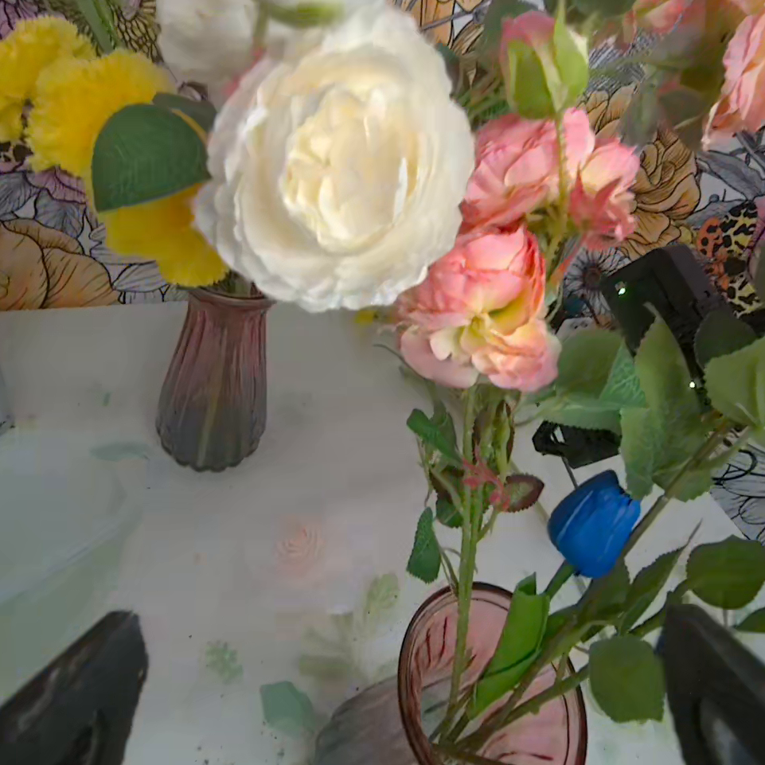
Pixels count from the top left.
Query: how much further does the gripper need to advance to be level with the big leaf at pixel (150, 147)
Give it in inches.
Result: approximately 4.8 in
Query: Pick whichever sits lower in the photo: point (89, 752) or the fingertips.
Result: point (89, 752)
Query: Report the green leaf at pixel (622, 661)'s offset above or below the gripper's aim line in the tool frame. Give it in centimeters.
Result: 13.3 cm down
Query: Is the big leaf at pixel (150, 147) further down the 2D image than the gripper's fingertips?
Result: no
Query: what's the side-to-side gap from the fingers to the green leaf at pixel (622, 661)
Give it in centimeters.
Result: 9.3 cm right
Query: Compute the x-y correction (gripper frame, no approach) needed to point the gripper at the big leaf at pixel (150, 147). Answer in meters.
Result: 0.085 m left; 0.061 m up
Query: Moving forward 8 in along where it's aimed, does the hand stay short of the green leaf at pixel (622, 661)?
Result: no
